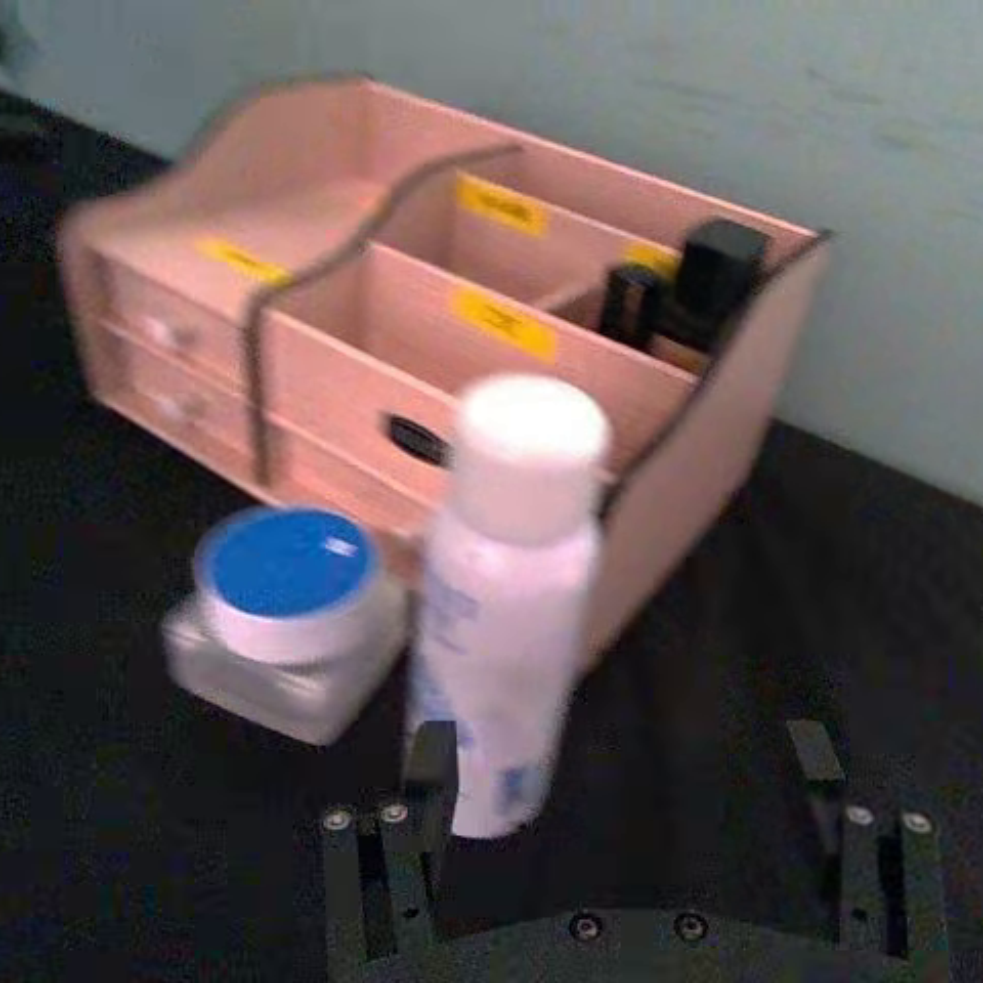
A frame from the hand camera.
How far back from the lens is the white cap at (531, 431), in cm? Depth: 17.4 centimetres.
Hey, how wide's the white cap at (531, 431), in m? Just about 0.032 metres.
